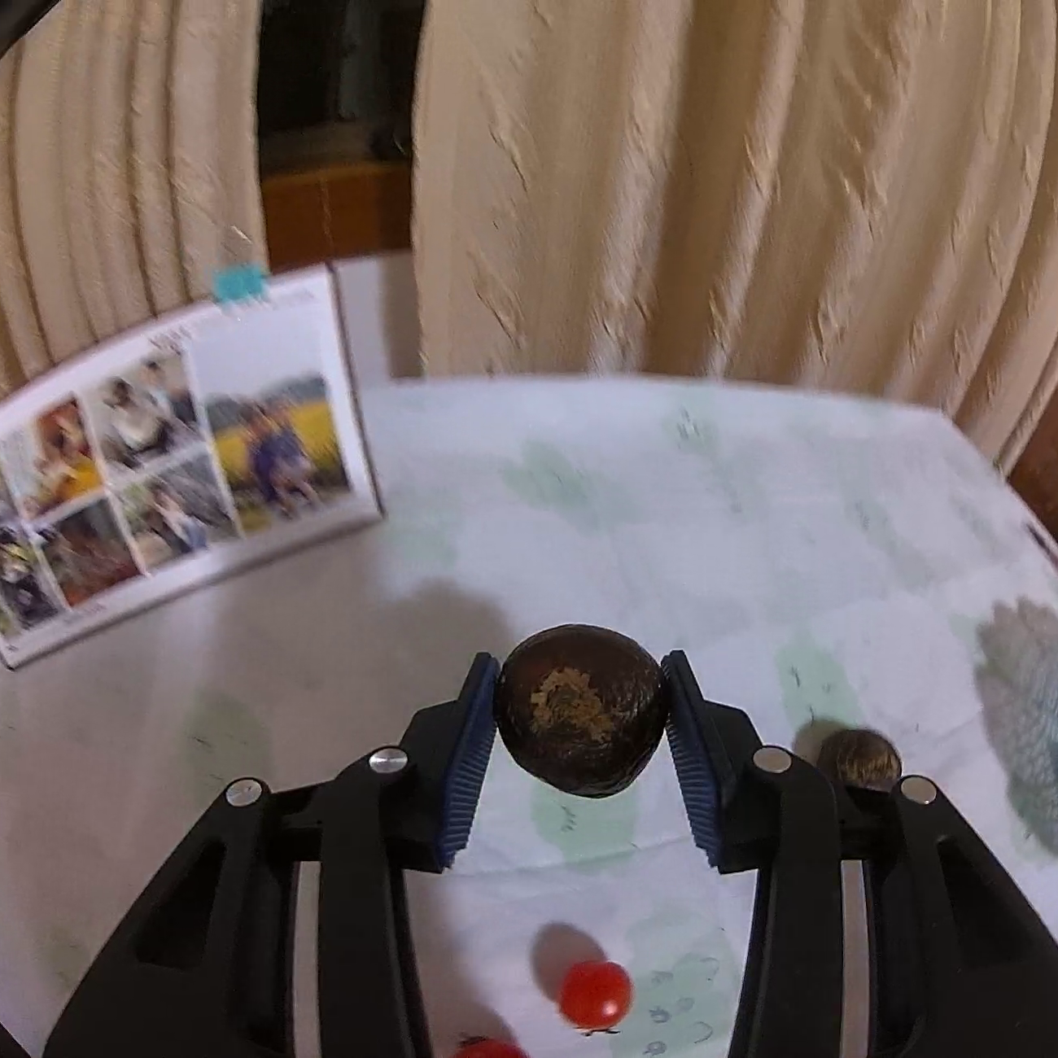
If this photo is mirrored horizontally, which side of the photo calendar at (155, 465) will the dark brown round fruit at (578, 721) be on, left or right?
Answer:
left
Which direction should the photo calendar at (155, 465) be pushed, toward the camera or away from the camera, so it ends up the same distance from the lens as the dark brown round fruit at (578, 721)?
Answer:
toward the camera
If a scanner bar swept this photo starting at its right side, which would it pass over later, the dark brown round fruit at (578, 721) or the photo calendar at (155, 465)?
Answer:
the photo calendar
